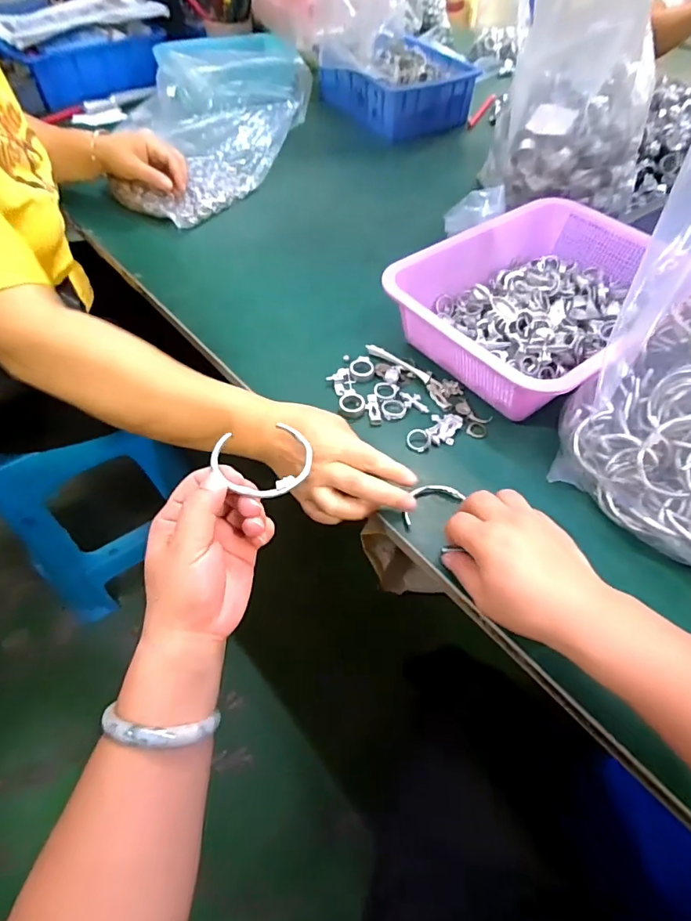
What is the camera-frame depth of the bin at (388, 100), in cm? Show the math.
Edges: (338, 111), (474, 65)
Real span parallel to the image plane ≈ 27.5 cm
Span in the image = √((474 - 338)² + (111 - 65)²) = 144 px
Focal length ≈ 470 px
Depth = focal length × real span / span in the image = 470 × 27.5 / 144 = 89.8 cm
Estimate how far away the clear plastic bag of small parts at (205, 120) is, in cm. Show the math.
Edges: (255, 34), (178, 229)
Real span parallel to the image plane ≈ 32.6 cm
Span in the image = √((255 - 178)² + (229 - 34)²) = 210 px
Depth = focal length × real span / span in the image = 470 × 32.6 / 210 = 73.0 cm
